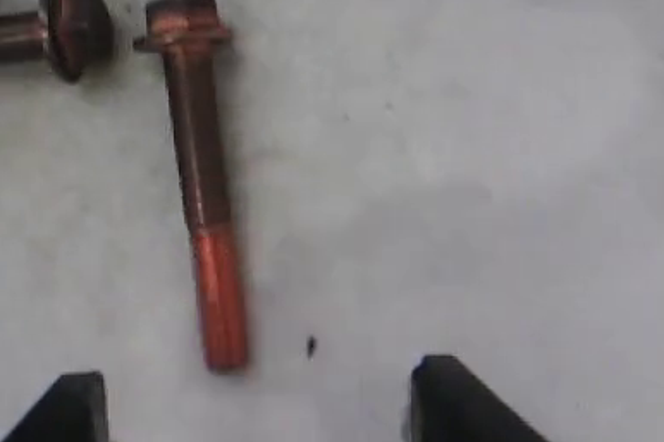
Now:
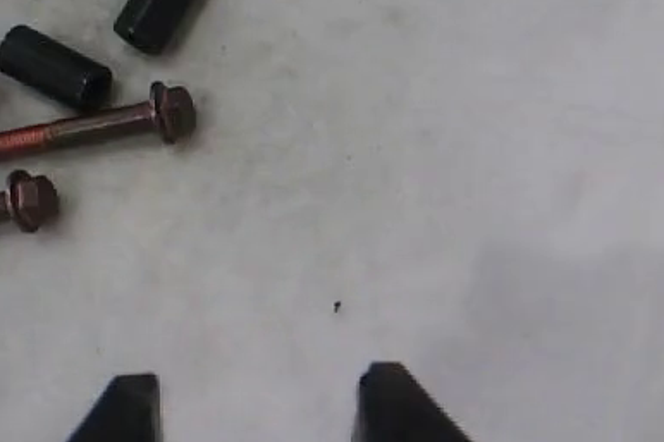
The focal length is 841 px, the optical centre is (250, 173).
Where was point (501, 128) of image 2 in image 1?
[575, 82]
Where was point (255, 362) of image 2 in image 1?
[193, 410]
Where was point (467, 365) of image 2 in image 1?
out of view
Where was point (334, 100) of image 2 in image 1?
[327, 22]
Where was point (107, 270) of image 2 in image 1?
out of view
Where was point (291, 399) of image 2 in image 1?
out of view
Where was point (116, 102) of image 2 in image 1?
out of view
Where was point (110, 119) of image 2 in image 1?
out of view
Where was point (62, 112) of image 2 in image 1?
out of view
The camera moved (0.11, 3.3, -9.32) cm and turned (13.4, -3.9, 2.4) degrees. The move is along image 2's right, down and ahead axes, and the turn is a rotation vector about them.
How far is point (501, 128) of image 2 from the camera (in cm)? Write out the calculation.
Match in image 1: (575, 82)
Lens distortion: small
Corrected for the turn = (575, 82) rotated by (-13.4, 3.9, -2.4) degrees = (643, 265)
Parallax in x = 643 - 501 = 142 px
Pixels from centre = 643 - 250 = 393 px
Depth = (focal length * move right - pixels from centre * move ahead) / parallax = (841 * 0.11 - 393 * (-9.32)) / 142 = (92.51 - (-3662.76)) / 142 = 3755.27 / 142 = 26.4 cm
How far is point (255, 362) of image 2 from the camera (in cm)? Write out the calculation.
Match in image 1: (193, 410)
Lens distortion: small
Corrected for the turn = (193, 410) rotated by (-13.4, 3.9, -2.4) degrees = (263, 642)
Parallax in y = 642 - 362 = 280 px
Pixels from centre = 642 - 173 = 469 px
Depth = (focal length * move down - pixels from centre * move ahead) / parallax = (841 * 3.3 - 469 * (-9.32)) / 280 = (2775.3 - (-4371.08)) / 280 = 7146.38 / 280 = 25.5 cm
